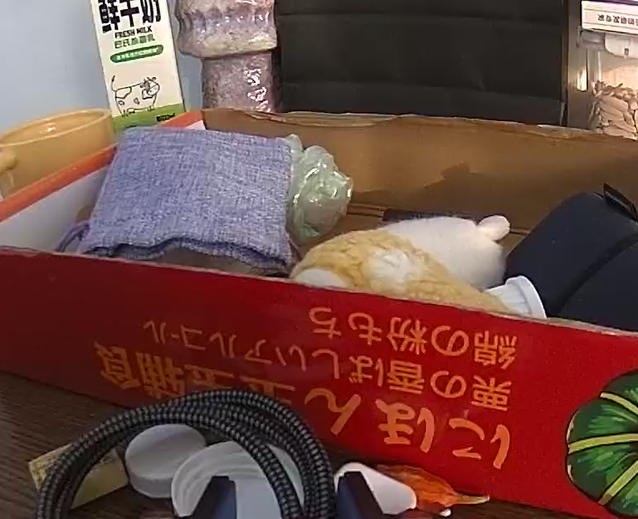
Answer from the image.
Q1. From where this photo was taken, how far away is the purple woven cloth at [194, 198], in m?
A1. Roughly 0.27m.

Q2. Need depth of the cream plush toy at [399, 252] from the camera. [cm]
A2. Roughly 22cm.

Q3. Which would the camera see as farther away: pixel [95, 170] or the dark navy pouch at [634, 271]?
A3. Pixel [95, 170], I'd say.

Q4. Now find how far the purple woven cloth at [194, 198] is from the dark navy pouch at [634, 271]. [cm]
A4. Best guess: 18cm.

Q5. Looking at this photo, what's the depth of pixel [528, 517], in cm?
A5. About 18cm from the camera.

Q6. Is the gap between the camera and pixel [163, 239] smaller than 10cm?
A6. no

